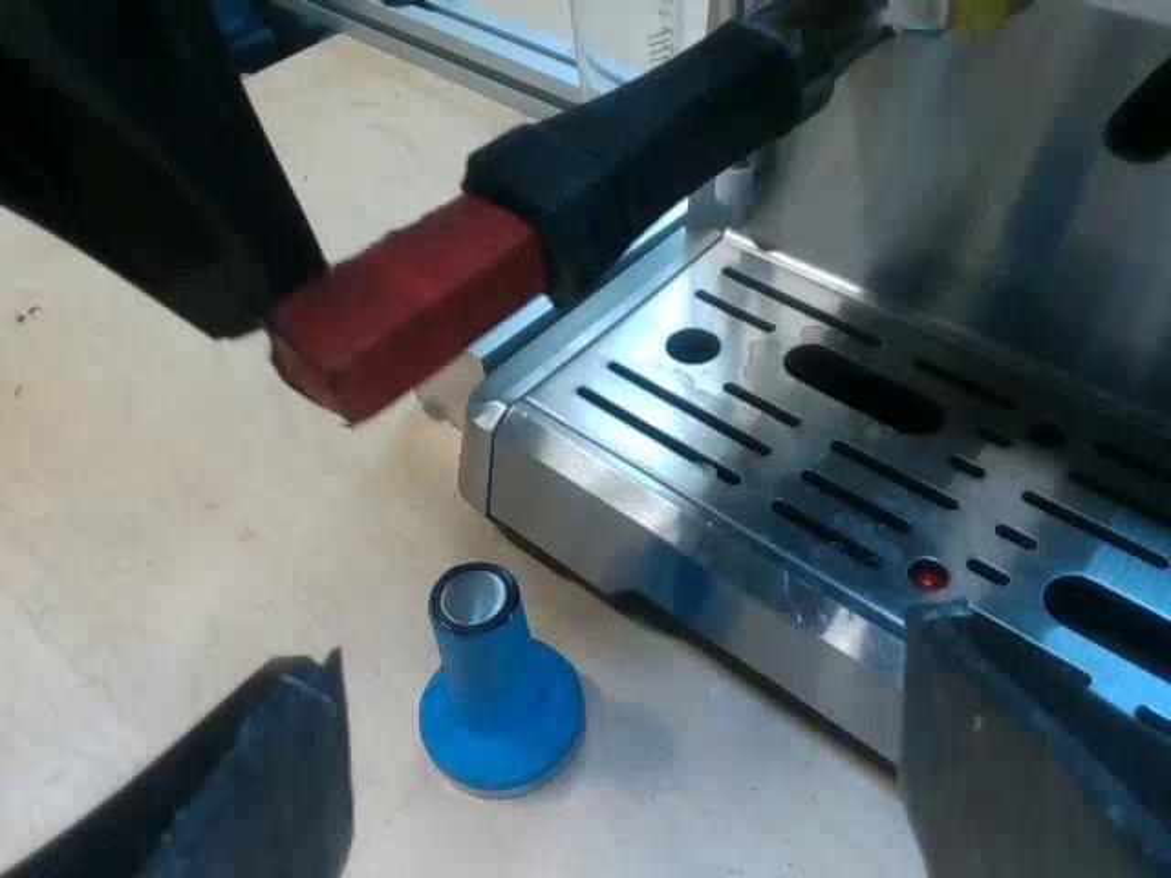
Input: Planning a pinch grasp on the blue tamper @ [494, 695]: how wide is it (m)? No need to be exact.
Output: roughly 0.05 m
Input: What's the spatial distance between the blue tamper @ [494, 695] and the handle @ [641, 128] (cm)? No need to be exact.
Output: About 17 cm, straight-line.
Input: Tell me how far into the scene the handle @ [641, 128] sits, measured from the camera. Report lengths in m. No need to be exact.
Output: That's 0.22 m.
